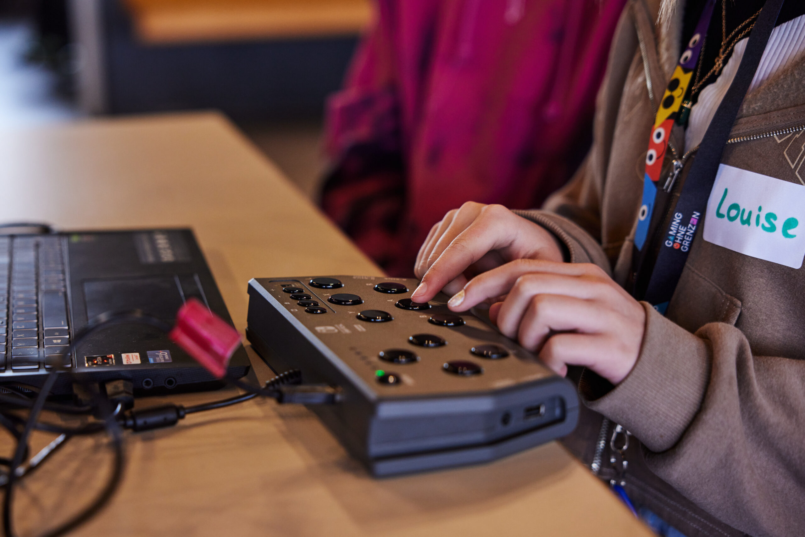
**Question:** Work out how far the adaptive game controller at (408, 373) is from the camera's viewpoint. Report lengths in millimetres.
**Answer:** Somewhere near 743mm.

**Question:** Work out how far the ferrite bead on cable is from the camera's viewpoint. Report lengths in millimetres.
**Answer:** Somewhere near 794mm.

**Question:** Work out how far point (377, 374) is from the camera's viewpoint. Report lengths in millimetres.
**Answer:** Somewhere near 738mm.

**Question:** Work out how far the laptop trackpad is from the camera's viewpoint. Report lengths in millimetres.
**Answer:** Somewhere near 960mm.

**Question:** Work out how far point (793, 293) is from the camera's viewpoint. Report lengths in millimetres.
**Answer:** Somewhere near 898mm.

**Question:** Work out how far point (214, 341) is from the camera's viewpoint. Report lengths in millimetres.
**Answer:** Somewhere near 756mm.

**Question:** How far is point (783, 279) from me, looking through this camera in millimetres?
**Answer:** Looks like 903mm.

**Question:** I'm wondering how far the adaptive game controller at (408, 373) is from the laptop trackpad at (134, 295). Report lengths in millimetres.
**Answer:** About 327mm, straight-line.

